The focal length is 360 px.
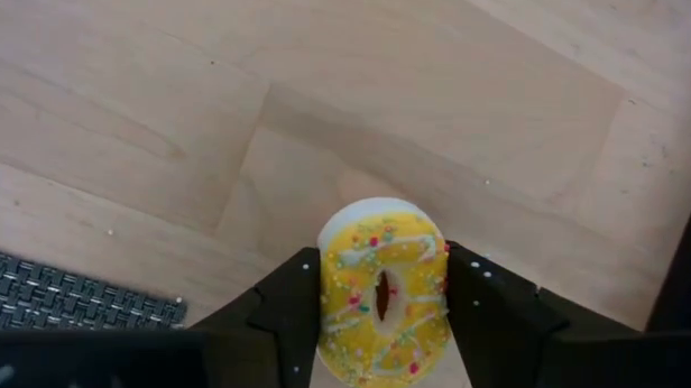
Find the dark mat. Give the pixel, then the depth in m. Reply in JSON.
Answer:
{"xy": [64, 295], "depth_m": 0.092}

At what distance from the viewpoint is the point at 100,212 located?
0.09 metres

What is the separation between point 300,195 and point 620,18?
0.389 feet

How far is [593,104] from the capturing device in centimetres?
11.8

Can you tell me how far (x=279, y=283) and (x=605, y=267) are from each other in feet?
0.37

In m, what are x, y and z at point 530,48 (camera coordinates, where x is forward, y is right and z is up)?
(0.112, 0.057, 0.045)

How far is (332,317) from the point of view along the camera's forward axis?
3.44 inches

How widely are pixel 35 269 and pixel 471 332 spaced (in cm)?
10.7

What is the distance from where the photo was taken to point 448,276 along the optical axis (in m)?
0.10

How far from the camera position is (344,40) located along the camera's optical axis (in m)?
0.10

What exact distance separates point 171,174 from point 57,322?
0.05 m

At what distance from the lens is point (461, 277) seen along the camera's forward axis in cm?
8.9

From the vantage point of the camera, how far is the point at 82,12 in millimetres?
88

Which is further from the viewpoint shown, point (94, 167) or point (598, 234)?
point (598, 234)

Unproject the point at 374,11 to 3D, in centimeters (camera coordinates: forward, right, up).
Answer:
(10.2, 0.8, 5.1)

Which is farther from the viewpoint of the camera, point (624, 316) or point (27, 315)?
point (624, 316)

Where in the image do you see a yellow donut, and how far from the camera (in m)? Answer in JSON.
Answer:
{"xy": [381, 295], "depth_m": 0.093}

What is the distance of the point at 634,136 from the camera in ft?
0.40
